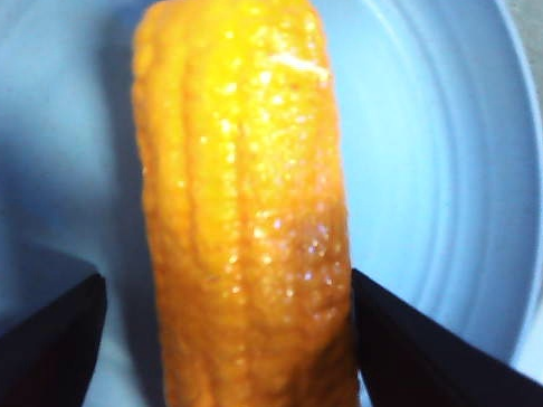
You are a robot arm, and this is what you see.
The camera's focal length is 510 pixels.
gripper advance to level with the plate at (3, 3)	0.02 m.
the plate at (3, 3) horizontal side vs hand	Left.
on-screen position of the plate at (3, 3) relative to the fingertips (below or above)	Above.
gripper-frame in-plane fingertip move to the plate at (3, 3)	Left: 0.05 m, up: 0.06 m.
